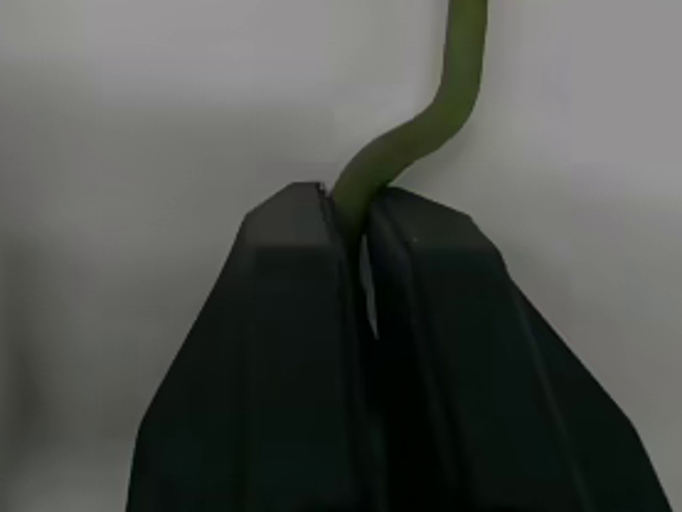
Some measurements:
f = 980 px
| farther from lens, the spot at pixel (565, 358) or the spot at pixel (456, 16) | The spot at pixel (456, 16) |
| farther from lens, the spot at pixel (198, 153) or the spot at pixel (432, 279) | The spot at pixel (198, 153) |
| camera range to the spot at pixel (311, 220) | 8.3 cm |
| the spot at pixel (107, 281) depth from viewpoint | 9.4 cm |
